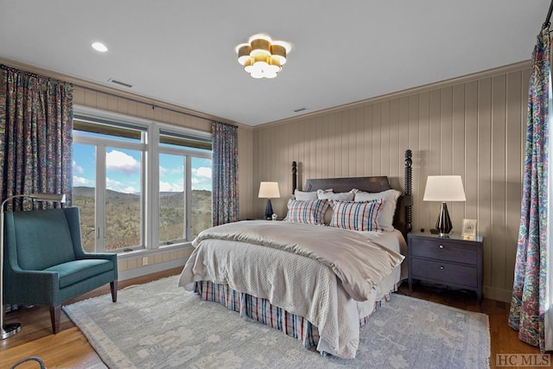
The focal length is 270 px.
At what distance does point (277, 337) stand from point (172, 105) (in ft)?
11.8

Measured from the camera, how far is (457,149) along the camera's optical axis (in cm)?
326

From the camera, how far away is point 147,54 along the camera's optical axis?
8.70 ft

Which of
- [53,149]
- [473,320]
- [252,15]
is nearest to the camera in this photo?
[252,15]

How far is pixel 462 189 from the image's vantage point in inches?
114

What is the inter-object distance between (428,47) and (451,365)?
8.61 feet

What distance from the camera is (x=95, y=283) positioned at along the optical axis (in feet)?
8.94

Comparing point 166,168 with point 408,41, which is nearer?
point 408,41

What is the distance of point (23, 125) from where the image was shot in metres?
2.87

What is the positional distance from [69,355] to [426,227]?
3.84 metres

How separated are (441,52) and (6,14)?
3.71 metres

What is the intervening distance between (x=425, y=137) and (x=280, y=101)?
2063 millimetres

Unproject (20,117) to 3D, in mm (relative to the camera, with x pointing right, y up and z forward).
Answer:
(-2668, 693, 2811)

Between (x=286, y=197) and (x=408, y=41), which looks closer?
(x=408, y=41)

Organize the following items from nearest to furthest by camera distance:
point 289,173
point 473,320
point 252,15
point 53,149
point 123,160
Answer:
point 252,15 < point 473,320 < point 53,149 < point 123,160 < point 289,173

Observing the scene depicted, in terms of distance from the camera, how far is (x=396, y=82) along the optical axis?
3348mm

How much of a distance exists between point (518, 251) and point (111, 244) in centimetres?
457

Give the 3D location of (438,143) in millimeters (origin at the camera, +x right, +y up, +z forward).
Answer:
(2038, 511, 3395)

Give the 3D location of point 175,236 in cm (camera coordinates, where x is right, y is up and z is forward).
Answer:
(-167, -86, 448)

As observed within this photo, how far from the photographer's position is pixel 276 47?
8.07ft

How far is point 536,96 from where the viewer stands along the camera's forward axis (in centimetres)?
215

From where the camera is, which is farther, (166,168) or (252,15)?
(166,168)

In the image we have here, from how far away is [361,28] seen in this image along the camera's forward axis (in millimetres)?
2242
